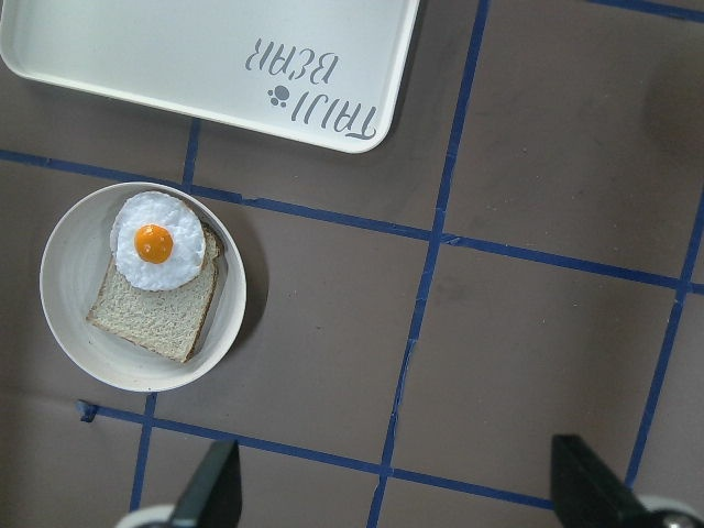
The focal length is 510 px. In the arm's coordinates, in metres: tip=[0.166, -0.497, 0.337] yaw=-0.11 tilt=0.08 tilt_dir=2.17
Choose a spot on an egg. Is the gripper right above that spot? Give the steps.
Egg: at (157, 239)
Spot straight below the gripper: (386, 312)
Error right in the image ≈ -0.206 m
Error up in the image ≈ 0.075 m
Image right, in the arm's axes = (cos(yaw), sin(yaw)) = (cos(-0.11), sin(-0.11)) = (0.994, -0.110)
Image up, in the arm's axes = (-sin(yaw), cos(yaw)) = (0.110, 0.994)
Move = error right × image right + error up × image up = -0.206 × (0.994, -0.110) + 0.075 × (0.110, 0.994) = (-0.197, 0.097) m
New position = tip + move = (0.166, -0.497) + (-0.197, 0.097) = (-0.031, -0.400) m
Length of the move = √((-0.197)² + 0.097²) = 0.220 m
Lined up (within 0.02 m)? 0.220 ≥ 0.02, so no
